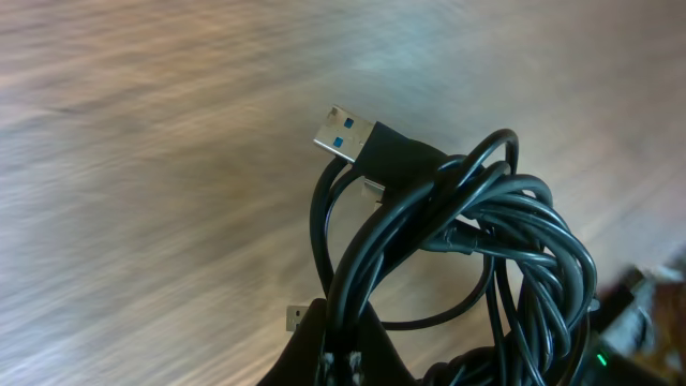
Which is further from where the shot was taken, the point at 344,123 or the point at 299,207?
the point at 299,207

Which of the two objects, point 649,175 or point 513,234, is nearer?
point 513,234

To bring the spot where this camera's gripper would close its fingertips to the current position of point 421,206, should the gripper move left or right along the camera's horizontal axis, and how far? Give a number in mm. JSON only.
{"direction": "right", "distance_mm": 20}

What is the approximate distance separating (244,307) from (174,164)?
0.08 m

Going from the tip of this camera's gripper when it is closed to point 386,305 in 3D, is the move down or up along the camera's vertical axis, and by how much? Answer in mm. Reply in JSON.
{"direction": "down", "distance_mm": 36}

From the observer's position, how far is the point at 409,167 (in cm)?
9.5

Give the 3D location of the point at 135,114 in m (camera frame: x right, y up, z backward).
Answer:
(-0.077, 0.030, -0.128)

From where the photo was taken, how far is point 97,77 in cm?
11.9

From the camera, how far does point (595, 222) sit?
0.34 meters

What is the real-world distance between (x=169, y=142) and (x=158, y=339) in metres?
0.09

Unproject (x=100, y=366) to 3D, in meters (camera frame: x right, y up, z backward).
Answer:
(-0.102, -0.072, -0.144)

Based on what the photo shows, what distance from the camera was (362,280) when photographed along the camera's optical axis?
0.08 meters

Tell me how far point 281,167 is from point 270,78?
3.9 cm

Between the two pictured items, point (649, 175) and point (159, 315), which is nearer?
point (159, 315)

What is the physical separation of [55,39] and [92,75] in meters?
0.01

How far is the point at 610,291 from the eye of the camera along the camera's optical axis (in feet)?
1.29

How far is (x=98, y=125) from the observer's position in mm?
123

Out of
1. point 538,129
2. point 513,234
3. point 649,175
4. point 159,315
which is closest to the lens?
point 513,234

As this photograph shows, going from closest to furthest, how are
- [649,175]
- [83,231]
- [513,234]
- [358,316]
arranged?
[358,316], [513,234], [83,231], [649,175]

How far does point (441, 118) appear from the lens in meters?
0.20

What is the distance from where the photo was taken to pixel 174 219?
144 millimetres

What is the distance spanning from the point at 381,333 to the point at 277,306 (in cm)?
11.9

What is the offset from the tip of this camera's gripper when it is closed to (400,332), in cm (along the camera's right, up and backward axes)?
(3.9, -6.0, -13.8)

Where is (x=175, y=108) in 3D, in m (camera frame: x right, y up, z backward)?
(-0.065, 0.033, -0.134)

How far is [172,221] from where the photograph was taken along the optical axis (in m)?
0.14

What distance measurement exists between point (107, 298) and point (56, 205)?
4.2 centimetres

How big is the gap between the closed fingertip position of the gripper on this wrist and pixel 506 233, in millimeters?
54
